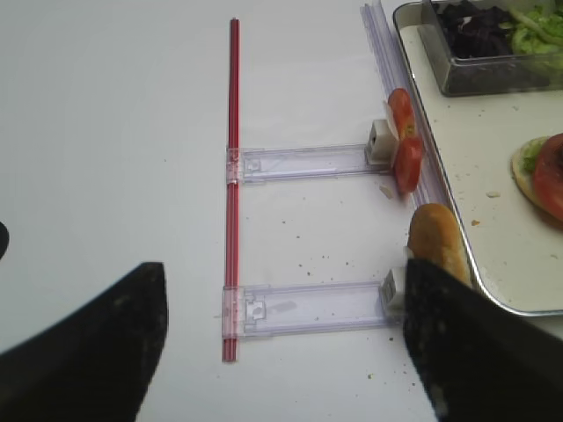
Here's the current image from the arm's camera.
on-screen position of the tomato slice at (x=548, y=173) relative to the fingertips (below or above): above
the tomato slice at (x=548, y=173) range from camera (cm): 35.6
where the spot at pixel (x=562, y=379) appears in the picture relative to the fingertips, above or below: below
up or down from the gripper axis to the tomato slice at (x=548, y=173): down
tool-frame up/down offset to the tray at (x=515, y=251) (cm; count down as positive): 10.2
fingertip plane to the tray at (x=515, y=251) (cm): 20.3
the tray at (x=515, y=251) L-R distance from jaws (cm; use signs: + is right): 18.8
